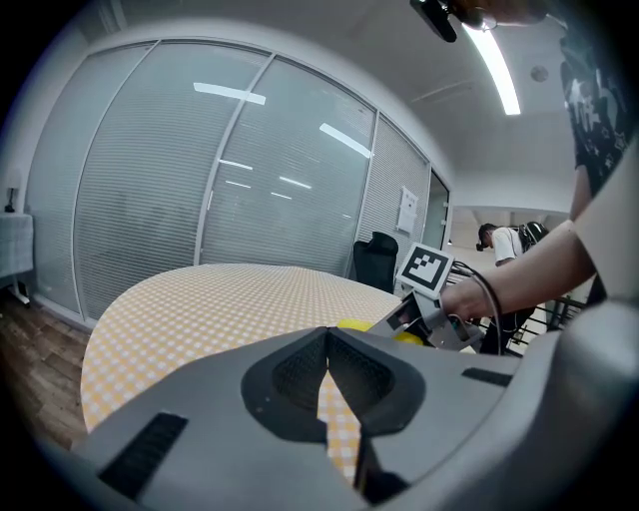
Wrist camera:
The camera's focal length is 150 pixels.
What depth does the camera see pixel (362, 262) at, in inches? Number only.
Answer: 44.1
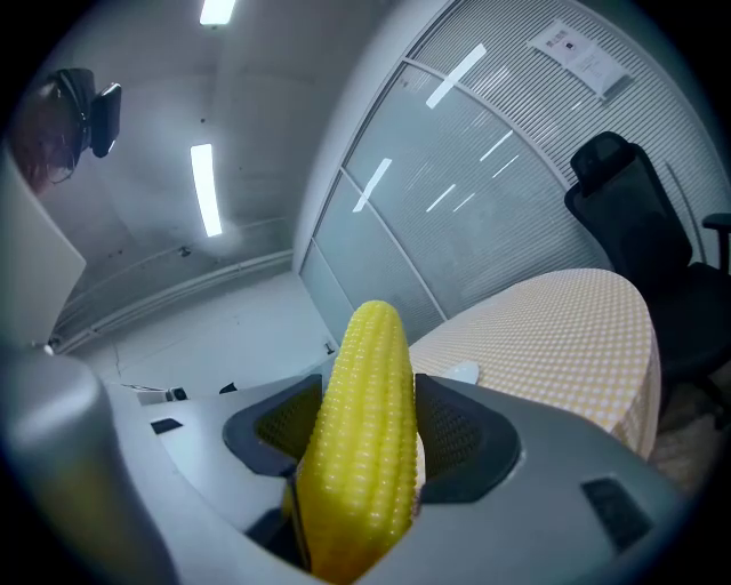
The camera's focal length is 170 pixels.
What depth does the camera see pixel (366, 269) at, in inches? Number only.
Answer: 68.6
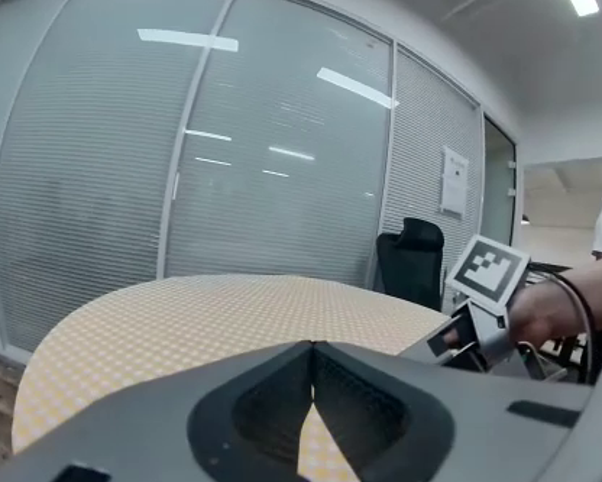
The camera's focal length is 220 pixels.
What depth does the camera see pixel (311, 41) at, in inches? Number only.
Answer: 38.7
